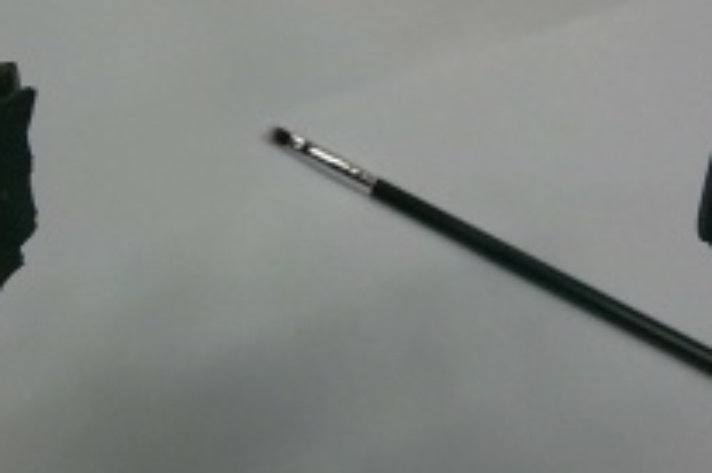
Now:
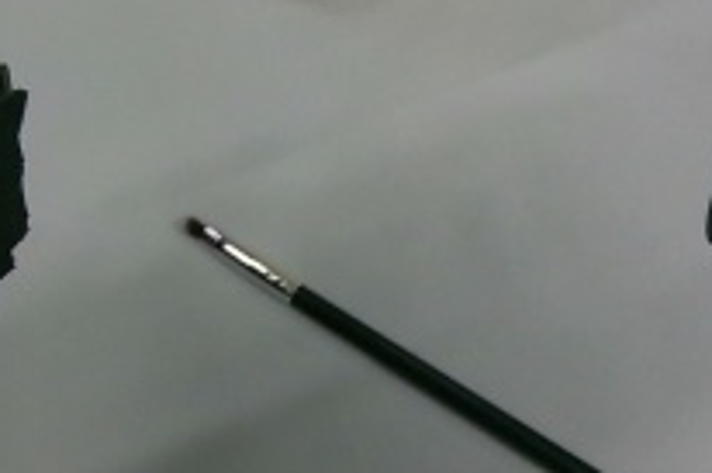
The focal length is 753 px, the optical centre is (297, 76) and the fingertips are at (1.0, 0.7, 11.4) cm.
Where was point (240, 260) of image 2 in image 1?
[323, 159]
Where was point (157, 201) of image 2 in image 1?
[241, 120]
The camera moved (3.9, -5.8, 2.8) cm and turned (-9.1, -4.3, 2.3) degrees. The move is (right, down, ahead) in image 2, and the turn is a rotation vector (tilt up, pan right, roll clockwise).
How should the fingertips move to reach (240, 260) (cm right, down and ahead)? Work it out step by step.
Same point in image 1: (323, 159)
Lens distortion: small
With the camera's turn undone = (323, 159) rotated by (9.1, 4.3, -2.3) degrees = (381, 37)
Shift in y = 37 - 260 = -223 px
Pixels from centre = 37 - 76 = -39 px
Depth = (focal length * move down - pixels from centre * move ahead) / shift = (753 * (-5.8) - (-39) * 2.8) / (-223) = (-4367.4 - (-109.2)) / (-223) = -4258.2 / (-223) = 19.1 cm
Right of the camera = (x - centre x) * depth / focal length = (240 - 297) * 19.1 / 753 = -1.4 cm
Down from the camera = (y - centre y) * depth / focal length = (260 - 76) * 19.1 / 753 = 4.7 cm
Offset = (right, down, depth) - fingertips = (-1.4, 4.7, 19.1) - (1.0, 0.7, 11.4) = (-2.4, 4.0, 7.7) cm
Would the fingertips close on that exact spot? no
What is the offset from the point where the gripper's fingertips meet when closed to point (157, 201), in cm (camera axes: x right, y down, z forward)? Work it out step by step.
Same point in image 1: (241, 120)
Lens distortion: small
With the camera's turn undone = (241, 120) rotated by (9.1, 4.3, -2.3) degrees = (297, 1)
Shift in y = 1 - 201 = -200 px
Pixels from centre = 1 - 76 = -75 px
Depth = (focal length * move down - pixels from centre * move ahead) / shift = (753 * (-5.8) - (-75) * 2.8) / (-200) = (-4367.4 - (-210)) / (-200) = -4157.4 / (-200) = 20.8 cm
Right of the camera = (x - centre x) * depth / focal length = (157 - 297) * 20.8 / 753 = -3.9 cm
Down from the camera = (y - centre y) * depth / focal length = (201 - 76) * 20.8 / 753 = 3.5 cm
Offset = (right, down, depth) - fingertips = (-3.9, 3.5, 20.8) - (1.0, 0.7, 11.4) = (-4.9, 2.8, 9.4) cm
Would the fingertips close on that exact spot? no
